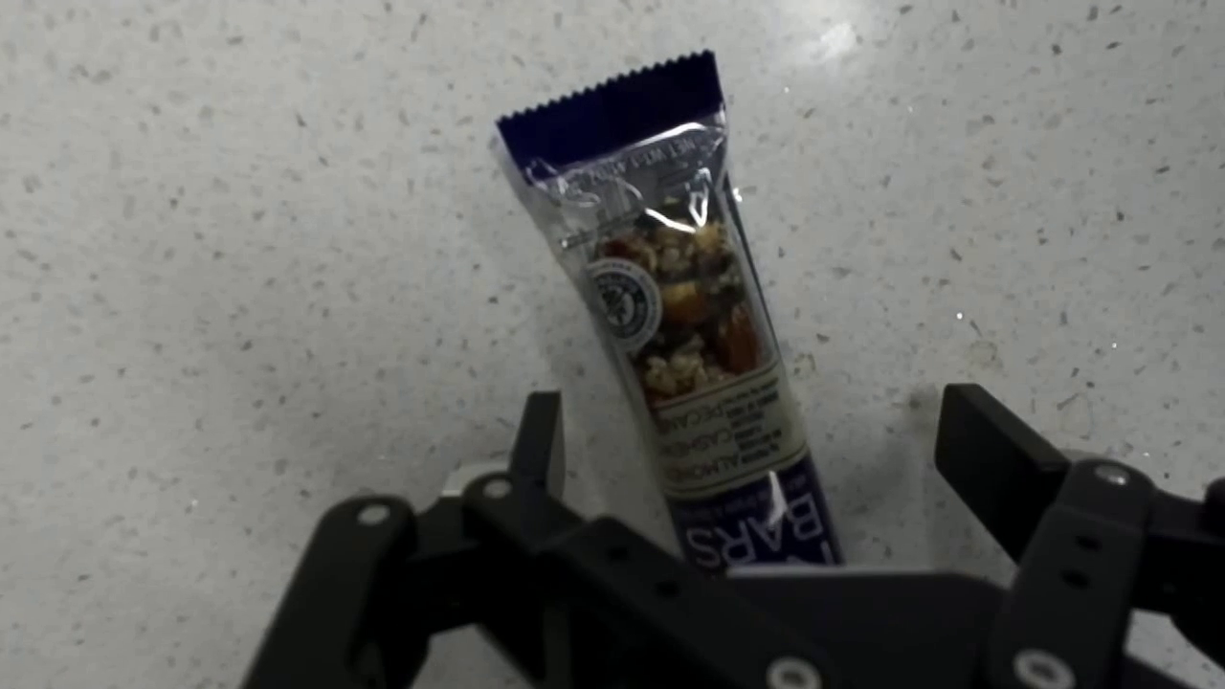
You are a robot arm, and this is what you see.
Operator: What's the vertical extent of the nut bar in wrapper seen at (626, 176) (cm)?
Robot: Its top is 2.0 cm up.
